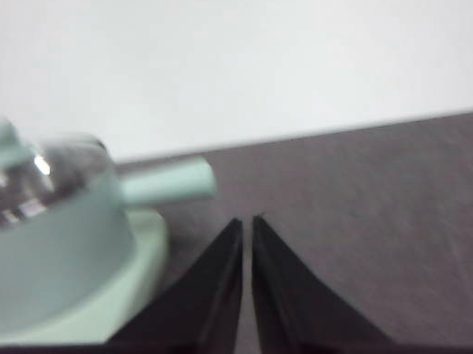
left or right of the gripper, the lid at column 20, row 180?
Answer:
left
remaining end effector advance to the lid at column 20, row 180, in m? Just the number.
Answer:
0.174
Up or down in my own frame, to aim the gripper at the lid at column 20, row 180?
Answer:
down
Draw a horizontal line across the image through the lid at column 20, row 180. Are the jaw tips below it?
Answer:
yes
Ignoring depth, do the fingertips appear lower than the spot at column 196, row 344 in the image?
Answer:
no
